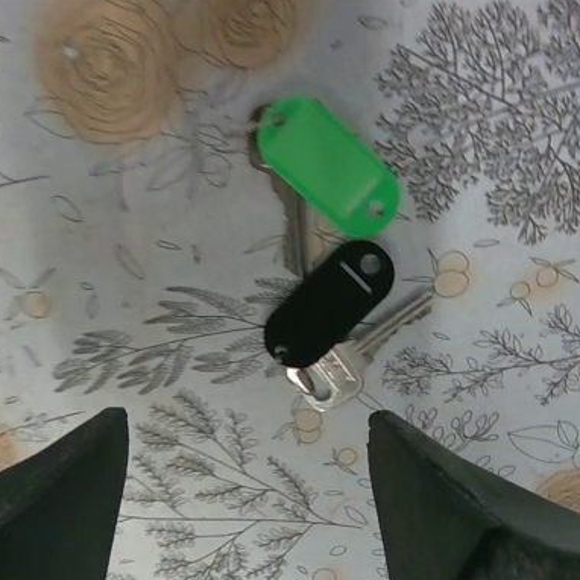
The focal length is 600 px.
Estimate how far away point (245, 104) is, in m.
0.170
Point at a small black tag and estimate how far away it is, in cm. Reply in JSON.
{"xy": [346, 286], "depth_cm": 18.6}
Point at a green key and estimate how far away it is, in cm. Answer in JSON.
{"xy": [307, 145], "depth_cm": 16.7}
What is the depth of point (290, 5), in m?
0.160
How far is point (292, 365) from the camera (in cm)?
19.6
